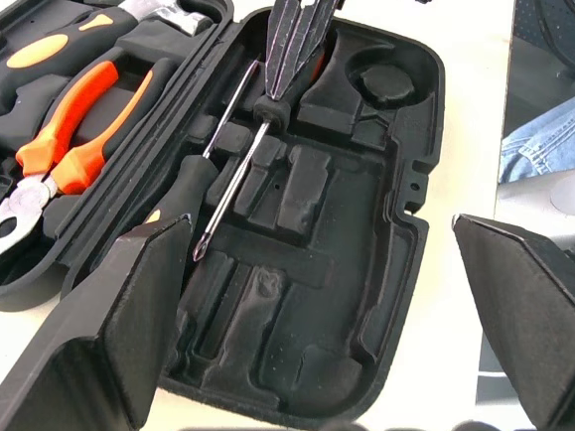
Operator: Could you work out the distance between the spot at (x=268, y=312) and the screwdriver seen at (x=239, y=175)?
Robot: 7.4 centimetres
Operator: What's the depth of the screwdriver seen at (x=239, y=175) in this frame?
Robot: 20.6 centimetres
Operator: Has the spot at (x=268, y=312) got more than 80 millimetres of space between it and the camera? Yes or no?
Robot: yes
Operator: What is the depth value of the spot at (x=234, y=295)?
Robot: 18.1 centimetres
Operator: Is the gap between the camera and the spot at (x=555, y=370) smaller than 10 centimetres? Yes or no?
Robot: yes
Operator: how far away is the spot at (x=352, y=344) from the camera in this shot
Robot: 17.2 centimetres
